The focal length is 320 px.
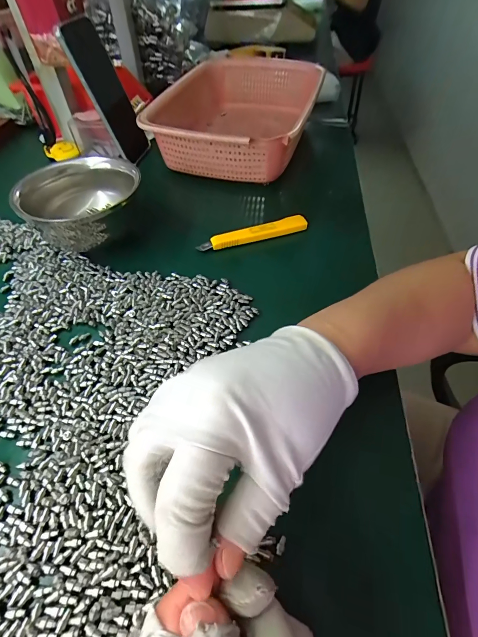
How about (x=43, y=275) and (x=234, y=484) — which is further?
(x=43, y=275)

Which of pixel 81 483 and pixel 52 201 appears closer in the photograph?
pixel 81 483

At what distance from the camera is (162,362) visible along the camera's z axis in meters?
0.268

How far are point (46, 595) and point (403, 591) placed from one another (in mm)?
254

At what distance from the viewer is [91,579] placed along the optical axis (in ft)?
0.584

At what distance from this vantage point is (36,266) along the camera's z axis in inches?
13.44

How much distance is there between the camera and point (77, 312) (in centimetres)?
29.9

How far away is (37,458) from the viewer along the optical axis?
220 millimetres

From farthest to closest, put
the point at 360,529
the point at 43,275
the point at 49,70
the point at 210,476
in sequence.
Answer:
1. the point at 49,70
2. the point at 43,275
3. the point at 360,529
4. the point at 210,476

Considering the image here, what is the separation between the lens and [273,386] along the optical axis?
0.145m

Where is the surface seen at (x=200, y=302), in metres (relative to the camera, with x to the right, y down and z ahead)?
(-0.037, -0.015, 0.307)

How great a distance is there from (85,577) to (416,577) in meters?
0.247

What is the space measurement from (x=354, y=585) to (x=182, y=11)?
156.4cm

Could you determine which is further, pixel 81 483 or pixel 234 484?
pixel 81 483

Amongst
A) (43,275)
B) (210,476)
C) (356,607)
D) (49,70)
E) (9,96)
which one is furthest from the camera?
(9,96)

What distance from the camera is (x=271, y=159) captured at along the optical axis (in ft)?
1.330

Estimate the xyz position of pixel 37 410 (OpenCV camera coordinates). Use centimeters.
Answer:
(-15.2, 6.9, 24.3)

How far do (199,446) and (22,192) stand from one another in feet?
1.049

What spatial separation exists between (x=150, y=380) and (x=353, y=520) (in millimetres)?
220

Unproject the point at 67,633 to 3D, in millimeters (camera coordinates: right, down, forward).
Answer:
(-88, 162, 166)

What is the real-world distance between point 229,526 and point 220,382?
58 mm

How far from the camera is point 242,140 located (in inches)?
14.74

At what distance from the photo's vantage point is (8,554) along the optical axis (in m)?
0.187
